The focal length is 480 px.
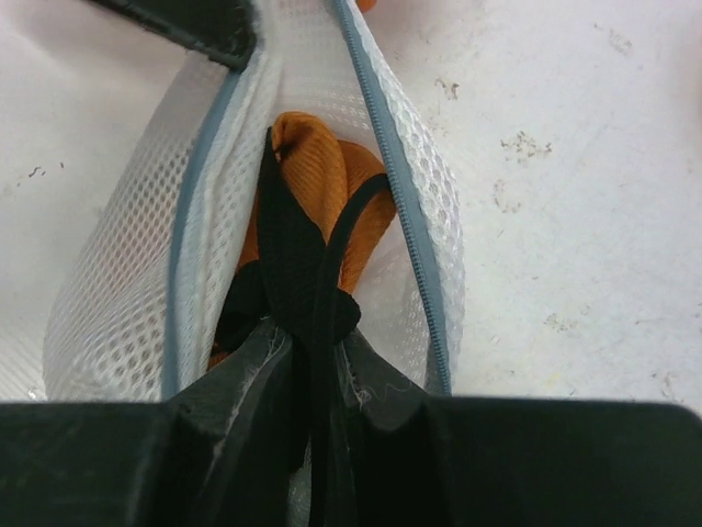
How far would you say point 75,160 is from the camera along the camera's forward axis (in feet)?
0.928

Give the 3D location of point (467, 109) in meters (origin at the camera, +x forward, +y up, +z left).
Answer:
(0.349, 0.111, -0.084)

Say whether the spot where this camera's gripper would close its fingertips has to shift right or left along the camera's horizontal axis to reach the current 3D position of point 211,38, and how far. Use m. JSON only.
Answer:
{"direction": "left", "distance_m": 0.032}

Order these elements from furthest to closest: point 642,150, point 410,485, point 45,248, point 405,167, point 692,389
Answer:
point 642,150, point 692,389, point 45,248, point 405,167, point 410,485

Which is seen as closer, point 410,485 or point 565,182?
point 410,485

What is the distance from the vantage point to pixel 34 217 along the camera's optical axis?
267mm

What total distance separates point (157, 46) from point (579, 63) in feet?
1.049

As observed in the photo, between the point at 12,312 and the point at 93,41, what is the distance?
0.192 meters

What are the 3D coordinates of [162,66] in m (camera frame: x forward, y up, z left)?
(0.315, 0.135, 0.129)

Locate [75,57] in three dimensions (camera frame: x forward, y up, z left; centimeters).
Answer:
(30.6, 13.9, 18.7)

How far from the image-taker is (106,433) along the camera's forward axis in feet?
0.101

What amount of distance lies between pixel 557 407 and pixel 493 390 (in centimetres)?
26.6

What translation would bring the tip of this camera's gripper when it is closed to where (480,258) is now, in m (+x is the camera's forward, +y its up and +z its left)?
(0.162, 0.021, -0.096)

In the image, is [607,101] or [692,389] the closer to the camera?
[692,389]

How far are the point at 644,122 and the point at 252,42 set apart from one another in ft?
1.093

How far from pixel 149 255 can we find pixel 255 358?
64 mm

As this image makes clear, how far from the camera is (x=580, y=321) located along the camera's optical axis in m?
0.309

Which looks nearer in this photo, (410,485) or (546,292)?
(410,485)

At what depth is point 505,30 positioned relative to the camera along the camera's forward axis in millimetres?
381

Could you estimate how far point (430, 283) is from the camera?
11.8 centimetres

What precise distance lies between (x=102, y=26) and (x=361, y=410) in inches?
13.96

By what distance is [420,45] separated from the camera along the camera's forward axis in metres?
0.361

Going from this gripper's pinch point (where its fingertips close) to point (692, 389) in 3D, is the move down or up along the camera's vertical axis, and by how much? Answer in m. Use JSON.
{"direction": "down", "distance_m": 0.060}

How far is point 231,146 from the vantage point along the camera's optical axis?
0.147 metres

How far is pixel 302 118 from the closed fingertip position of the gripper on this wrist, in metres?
0.065

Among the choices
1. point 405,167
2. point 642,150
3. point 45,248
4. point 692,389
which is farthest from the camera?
point 642,150

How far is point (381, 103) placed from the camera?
12.5 centimetres
